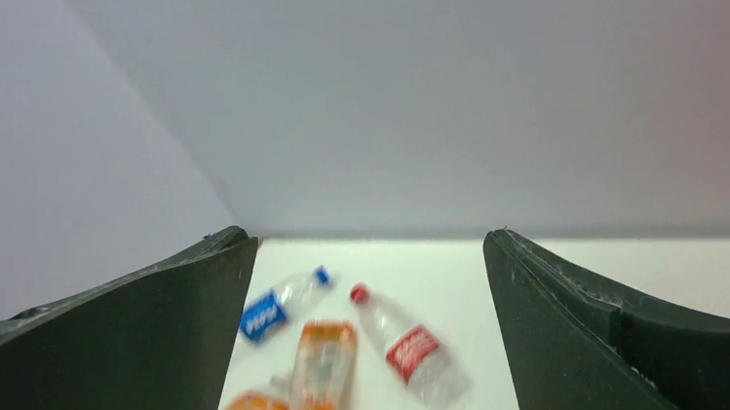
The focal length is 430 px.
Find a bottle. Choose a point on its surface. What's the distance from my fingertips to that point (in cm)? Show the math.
Where the fingertips would meet: at (368, 236), depth ≈ 14.9 cm
Bottle: at (402, 338), depth ≈ 57.9 cm
Ahead = object depth − fingertip depth = 57.9 − 14.9 = 43.0 cm
Right of the fingertips ≈ 3.7 cm
Down from the fingertips ≈ 19.3 cm
Total distance = √(ahead² + right² + down²) = √(43.0² + 3.7² + 19.3²) = 47.3 cm
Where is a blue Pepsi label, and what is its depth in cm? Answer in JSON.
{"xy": [263, 316], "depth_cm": 70.8}
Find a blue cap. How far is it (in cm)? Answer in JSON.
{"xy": [321, 275], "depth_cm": 75.5}
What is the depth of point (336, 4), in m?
0.53
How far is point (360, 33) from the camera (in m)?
0.55
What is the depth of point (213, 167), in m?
0.84
